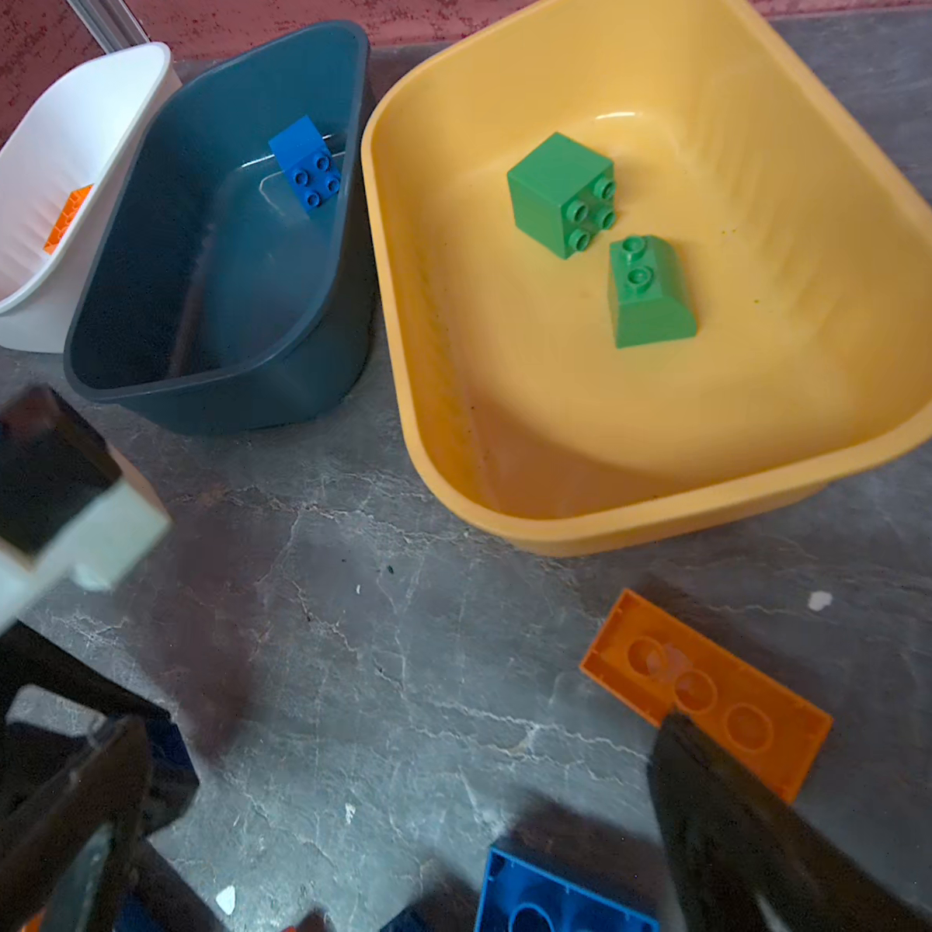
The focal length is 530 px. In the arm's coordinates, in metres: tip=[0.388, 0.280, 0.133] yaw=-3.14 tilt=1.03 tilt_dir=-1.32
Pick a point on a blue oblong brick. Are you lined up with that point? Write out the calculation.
Blue oblong brick: pixel (551, 895)
Going straight down, the gripper lands at: (507, 759)
Gap right in the picture ~ 0.012 m
Gap up in the picture ~ -0.034 m
Picture right, in the arm's axes = (cos(yaw), sin(yaw)) = (cos(-3.14), sin(-3.14)) = (-1.000, -0.002)
Picture up, in the arm's axes = (-sin(yaw), cos(yaw)) = (0.002, -1.000)
Move = gap right * picture right + gap up * picture up = 0.012 * (-1.000, -0.002) + (-0.034) * (0.002, -1.000) = (-0.012, 0.034) m
New position = tip + move = (0.388, 0.280) + (-0.012, 0.034) = (0.376, 0.314) m
Length of the move = sqrt((-0.012)**2 + 0.034**2) = 0.036 m
Lined up (within 0.02 m)? 0.036 >= 0.02, so no
